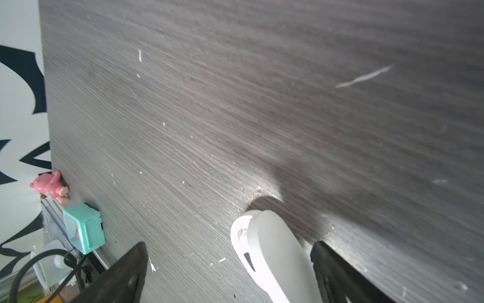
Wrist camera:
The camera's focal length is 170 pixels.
1. Moving the case seen at (272,251) toward the pink toy: is that a move to the left or to the right in this view?
Left
2. The teal clock stays where it is. Does the case seen at (272,251) need to be moved left or right to reach it?
Left
3. Is the pink toy positioned nearer to the camera than the case seen at (272,251), or farther away from it? Answer with closer or farther.
Farther
4. With the teal clock as the destination, does the case seen at (272,251) travel closer to the camera or farther from the camera?
Farther
